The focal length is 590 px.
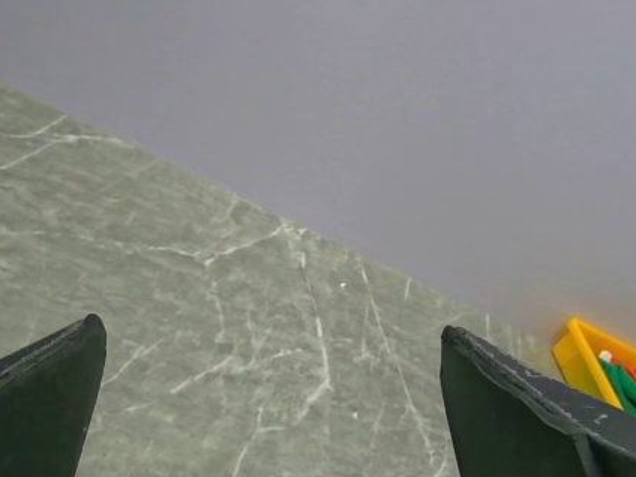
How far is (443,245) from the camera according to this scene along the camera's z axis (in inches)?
32.93

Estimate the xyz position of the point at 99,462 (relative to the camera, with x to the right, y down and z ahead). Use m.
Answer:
(-0.157, 0.161, 0.408)

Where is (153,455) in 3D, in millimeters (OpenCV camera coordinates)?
(-126, 166, 436)

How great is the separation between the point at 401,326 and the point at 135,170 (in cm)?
38.1

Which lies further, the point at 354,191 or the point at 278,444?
the point at 354,191

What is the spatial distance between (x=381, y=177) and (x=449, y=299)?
0.761 ft

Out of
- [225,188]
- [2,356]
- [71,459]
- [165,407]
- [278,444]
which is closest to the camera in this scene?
[71,459]

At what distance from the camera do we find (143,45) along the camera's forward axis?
660 millimetres

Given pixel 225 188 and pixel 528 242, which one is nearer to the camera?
pixel 225 188

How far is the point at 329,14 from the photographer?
0.651m

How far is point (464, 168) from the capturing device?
0.768 m

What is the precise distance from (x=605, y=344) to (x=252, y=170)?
63.0cm

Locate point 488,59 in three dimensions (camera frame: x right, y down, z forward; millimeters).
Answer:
(194, -204, 687)

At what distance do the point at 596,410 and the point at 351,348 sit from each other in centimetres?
58.1

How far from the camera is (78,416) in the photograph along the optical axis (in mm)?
129

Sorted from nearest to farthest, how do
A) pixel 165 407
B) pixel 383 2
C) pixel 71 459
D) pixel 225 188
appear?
pixel 71 459, pixel 165 407, pixel 383 2, pixel 225 188

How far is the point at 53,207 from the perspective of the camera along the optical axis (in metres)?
0.568

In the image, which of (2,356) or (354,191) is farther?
(354,191)

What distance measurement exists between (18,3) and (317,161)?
37.9 cm

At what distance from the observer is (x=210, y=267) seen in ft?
2.080

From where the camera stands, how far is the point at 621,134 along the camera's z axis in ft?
2.462

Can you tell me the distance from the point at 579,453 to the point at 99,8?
2.233 feet

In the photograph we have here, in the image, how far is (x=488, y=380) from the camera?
113 millimetres
